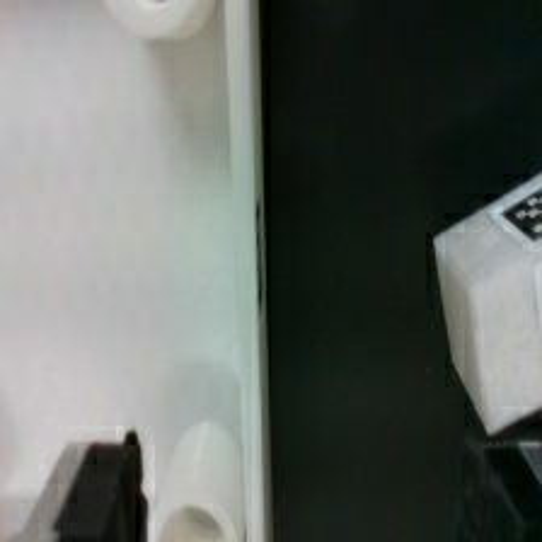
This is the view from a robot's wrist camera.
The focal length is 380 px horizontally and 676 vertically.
Range to pixel [453, 460]? Reply in plain English. Answer: Pixel [453, 460] sits about 15.8 centimeters away.
What depth does the camera see pixel [344, 424] at? Reply in plain English. Answer: Roughly 15.6 centimeters.
how far apart pixel [385, 114] and pixel [95, 279]
Reply in plain English. Answer: I get 11.2 centimeters.
How far from the camera would you say pixel [385, 289] is? Reply in plain English. Answer: Somewhere near 14.5 centimeters.
What is the true 3D distance from pixel [395, 262] to pixel [453, 460]? Reply in plain English. Answer: approx 5.6 centimeters
Pixel [95, 279] — depth? Reply in plain English. Answer: That's 14.5 centimeters.
